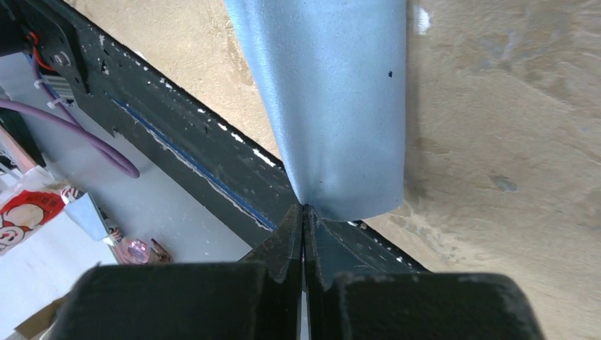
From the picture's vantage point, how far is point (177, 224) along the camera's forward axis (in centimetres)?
36.6

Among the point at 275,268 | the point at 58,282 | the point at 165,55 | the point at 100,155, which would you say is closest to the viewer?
the point at 275,268

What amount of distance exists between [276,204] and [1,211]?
2.141ft

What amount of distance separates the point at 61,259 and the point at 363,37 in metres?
2.63

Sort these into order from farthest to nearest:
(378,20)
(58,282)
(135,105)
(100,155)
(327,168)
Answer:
(58,282) > (100,155) > (135,105) > (327,168) > (378,20)

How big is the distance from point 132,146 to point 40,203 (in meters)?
0.47

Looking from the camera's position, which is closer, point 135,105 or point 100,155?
point 135,105

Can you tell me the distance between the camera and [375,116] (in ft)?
0.39

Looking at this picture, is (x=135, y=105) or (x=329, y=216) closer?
(x=329, y=216)

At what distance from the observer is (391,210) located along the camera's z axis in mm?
146

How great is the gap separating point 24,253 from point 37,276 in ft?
0.65

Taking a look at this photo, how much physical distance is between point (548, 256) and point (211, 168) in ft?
0.71

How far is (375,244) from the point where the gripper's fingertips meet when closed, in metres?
0.05

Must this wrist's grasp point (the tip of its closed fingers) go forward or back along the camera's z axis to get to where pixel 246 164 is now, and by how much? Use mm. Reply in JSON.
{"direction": "forward", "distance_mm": 66}

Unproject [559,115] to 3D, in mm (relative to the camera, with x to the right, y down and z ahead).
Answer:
(80, -18, 96)

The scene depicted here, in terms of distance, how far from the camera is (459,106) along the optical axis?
0.369 feet

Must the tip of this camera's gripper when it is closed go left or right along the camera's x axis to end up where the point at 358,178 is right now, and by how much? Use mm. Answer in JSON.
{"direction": "right", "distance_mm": 25}

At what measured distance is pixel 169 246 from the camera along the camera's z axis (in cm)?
44.6

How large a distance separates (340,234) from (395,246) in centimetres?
3.5

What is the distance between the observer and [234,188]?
0.789 ft

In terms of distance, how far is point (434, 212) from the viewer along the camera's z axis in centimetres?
14.6

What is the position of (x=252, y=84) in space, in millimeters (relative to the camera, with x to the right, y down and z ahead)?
(-30, -50, 170)

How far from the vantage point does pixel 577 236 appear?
0.371 feet

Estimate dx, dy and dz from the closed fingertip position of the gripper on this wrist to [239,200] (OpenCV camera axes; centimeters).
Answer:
(-5.1, -0.5, 9.7)

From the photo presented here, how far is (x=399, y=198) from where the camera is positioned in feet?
0.47

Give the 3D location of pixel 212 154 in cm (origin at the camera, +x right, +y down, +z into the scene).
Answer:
(-7.1, -1.5, 23.3)

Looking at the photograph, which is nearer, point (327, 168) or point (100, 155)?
point (327, 168)
